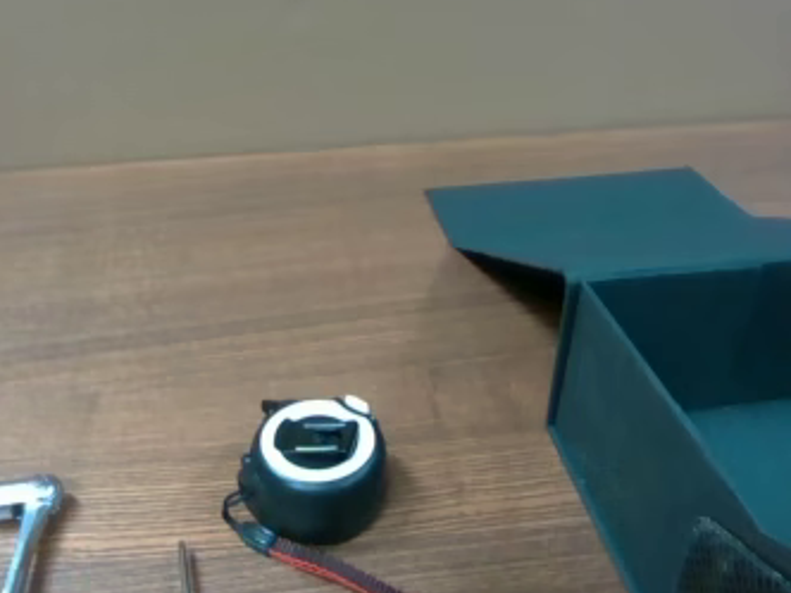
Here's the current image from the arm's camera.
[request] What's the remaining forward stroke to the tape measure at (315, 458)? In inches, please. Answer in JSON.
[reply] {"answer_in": 6.4}
